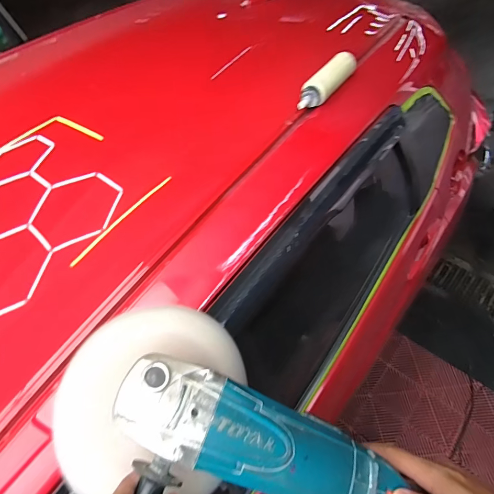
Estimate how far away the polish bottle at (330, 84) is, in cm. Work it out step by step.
Edge pixels: (353, 54), (297, 109)
Physical size: about 16.9 cm
Size in pixels = sqrt((353 - 297)^2 + (109 - 54)^2) = 78 px
Focal length: about 320 px
Distance from the camera = focal length * physical size / size in pixels = 320 * 16.9 / 78 = 69.3 cm
